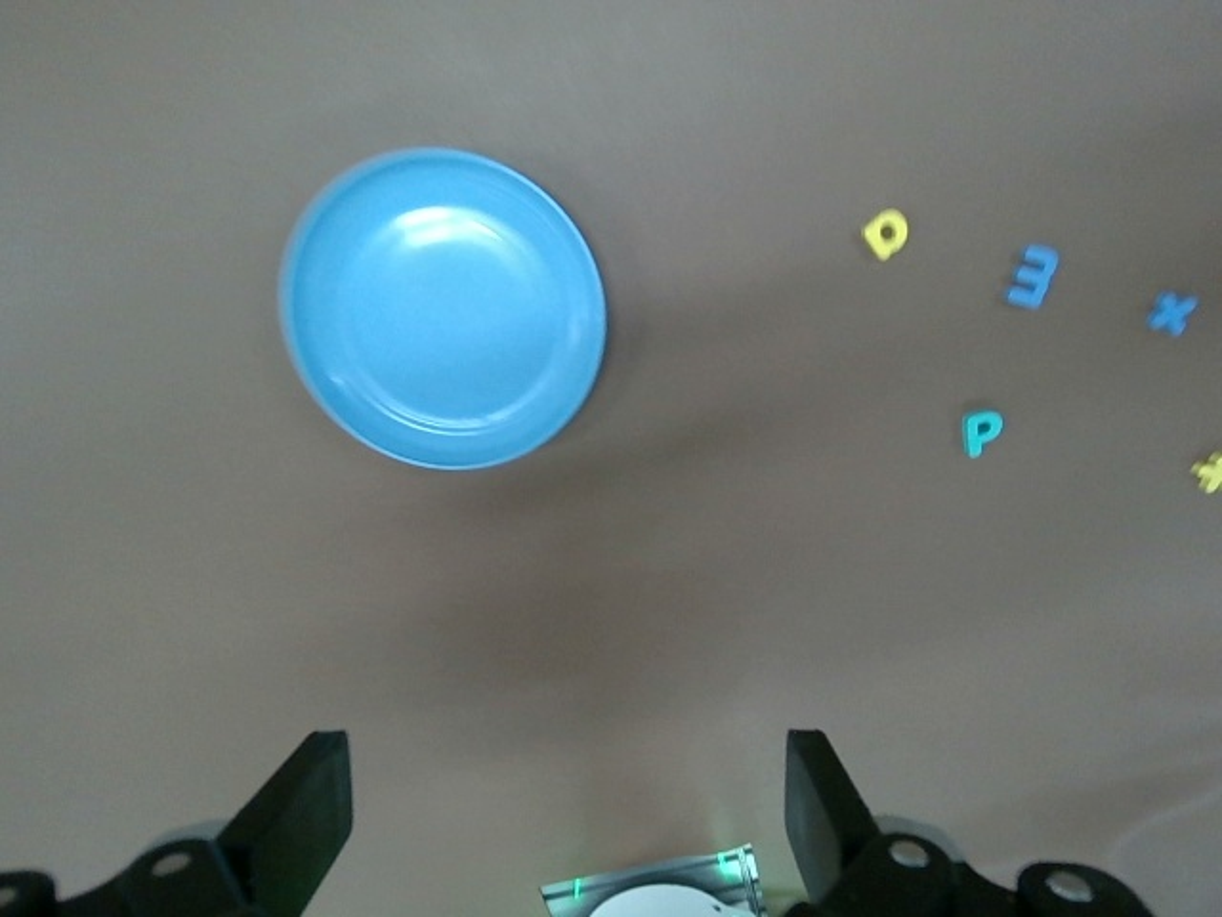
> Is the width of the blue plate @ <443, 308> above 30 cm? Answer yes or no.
no
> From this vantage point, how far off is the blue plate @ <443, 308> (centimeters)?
47.4
